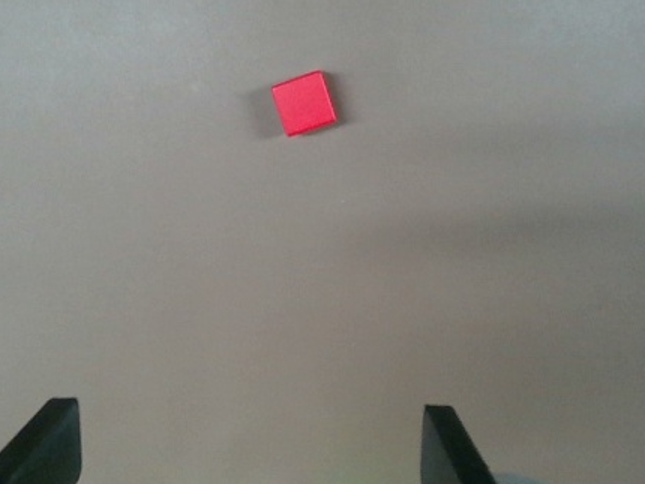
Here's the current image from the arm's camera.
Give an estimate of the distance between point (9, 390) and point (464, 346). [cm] 53.4 cm
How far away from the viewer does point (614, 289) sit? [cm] 65.2 cm
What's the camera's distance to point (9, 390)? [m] 0.674 m
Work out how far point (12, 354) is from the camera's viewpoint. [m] 0.661 m
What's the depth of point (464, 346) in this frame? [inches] 26.3 in
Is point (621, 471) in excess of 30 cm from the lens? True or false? true
